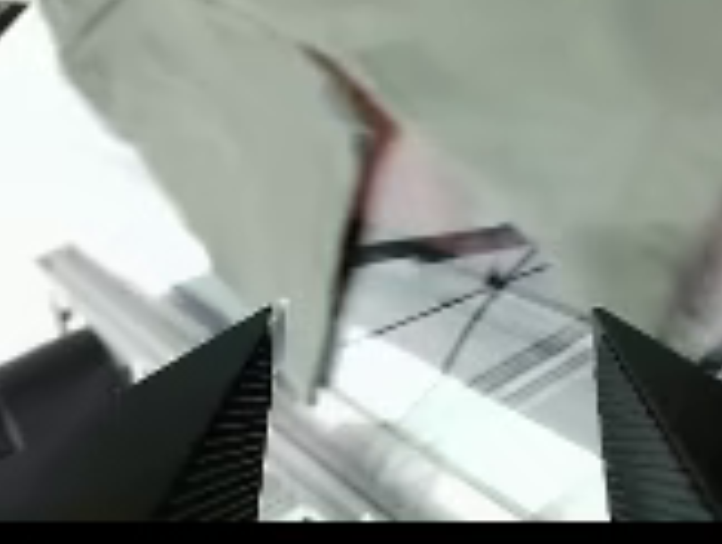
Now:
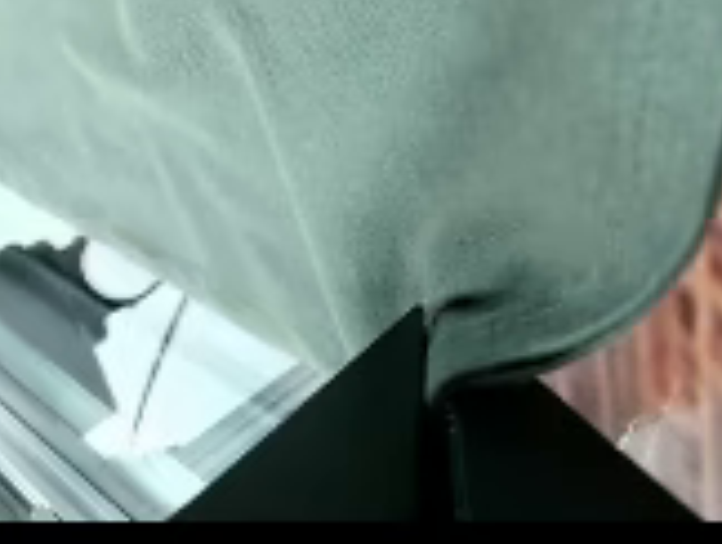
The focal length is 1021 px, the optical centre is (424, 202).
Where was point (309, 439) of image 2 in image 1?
on the gripper
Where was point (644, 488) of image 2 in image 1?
on the gripper
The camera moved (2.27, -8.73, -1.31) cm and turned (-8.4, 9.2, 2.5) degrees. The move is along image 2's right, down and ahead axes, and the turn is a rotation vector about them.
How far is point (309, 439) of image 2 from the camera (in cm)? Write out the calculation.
In image 1: it moves with the camera, so can't triangulate
Depth by eye ≈ 14.0 cm
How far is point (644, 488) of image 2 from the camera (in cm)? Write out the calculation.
In image 1: it moves with the camera, so can't triangulate
Depth by eye ≈ 12.8 cm
